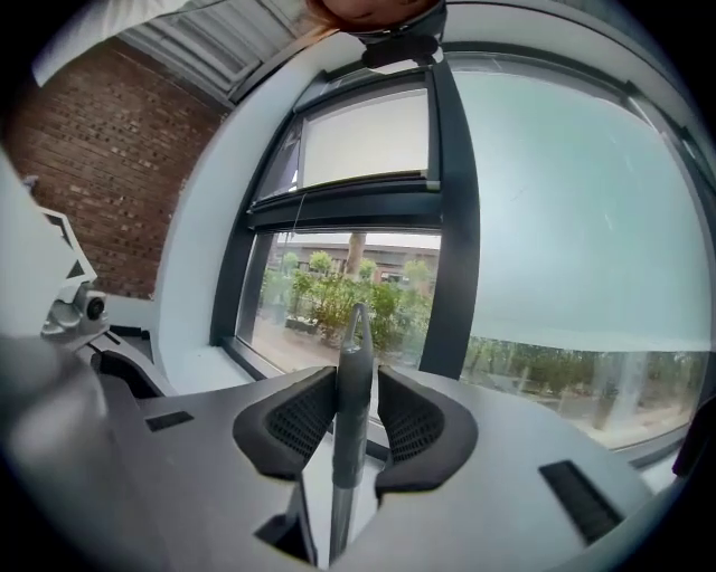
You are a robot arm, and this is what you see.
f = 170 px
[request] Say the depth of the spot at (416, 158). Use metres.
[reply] 0.483 m or so.
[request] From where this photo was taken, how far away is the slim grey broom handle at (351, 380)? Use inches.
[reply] Roughly 3.8 in.
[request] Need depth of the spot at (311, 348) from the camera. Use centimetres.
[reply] About 56.9 cm from the camera.
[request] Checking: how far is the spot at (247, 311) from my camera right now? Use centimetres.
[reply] That's 78.2 cm.
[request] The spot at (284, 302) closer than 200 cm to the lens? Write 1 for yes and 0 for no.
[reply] 1
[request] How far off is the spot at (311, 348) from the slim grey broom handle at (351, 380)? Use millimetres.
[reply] Roughly 524 mm.
